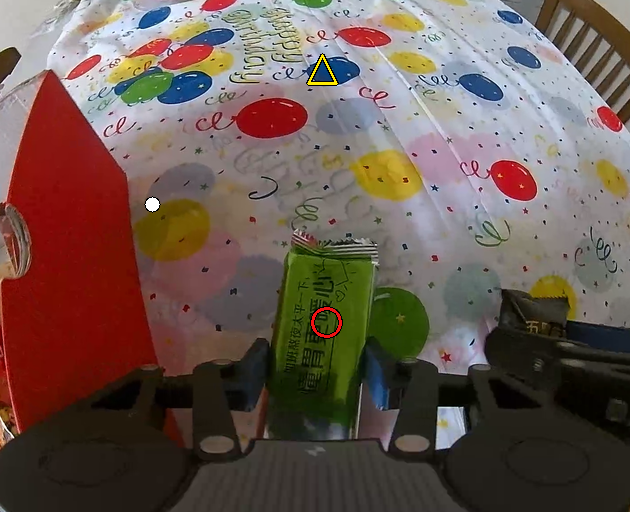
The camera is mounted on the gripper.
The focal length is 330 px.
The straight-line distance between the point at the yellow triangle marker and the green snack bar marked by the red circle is 21.1 cm.
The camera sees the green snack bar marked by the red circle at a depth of 14.5 cm.
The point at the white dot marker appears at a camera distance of 19.8 cm.
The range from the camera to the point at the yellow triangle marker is 24.7 cm.
